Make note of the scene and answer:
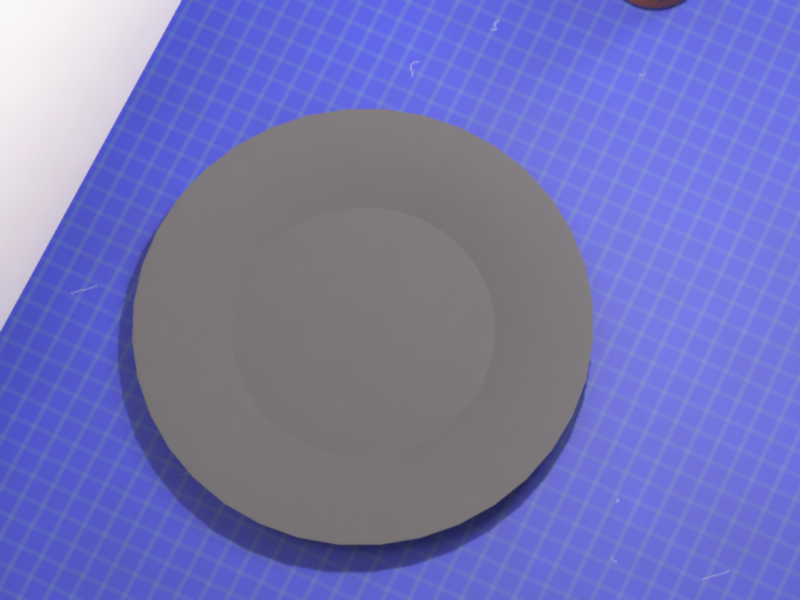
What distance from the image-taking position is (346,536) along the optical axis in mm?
1616

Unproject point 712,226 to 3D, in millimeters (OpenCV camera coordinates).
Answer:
(160, -38, 1682)

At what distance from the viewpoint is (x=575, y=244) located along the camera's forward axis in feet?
5.455

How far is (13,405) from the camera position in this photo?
1661 mm

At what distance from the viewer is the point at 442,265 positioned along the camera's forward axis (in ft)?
5.496

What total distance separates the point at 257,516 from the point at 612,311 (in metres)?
0.211

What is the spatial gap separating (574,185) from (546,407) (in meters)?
0.127

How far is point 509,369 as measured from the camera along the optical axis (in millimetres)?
1652

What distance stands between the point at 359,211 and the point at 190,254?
0.296 feet

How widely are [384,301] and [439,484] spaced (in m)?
0.104

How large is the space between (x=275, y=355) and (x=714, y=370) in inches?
8.75

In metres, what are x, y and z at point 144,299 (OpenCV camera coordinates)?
(-0.129, 0.000, 1.660)

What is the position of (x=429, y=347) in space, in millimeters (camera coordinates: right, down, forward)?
(15, 24, 1661)

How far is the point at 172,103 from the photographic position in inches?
67.47

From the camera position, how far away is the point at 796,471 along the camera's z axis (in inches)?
64.47

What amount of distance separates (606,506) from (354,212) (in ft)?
0.661

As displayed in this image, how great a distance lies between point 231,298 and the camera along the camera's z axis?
167.1 cm

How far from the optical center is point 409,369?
1.657 metres
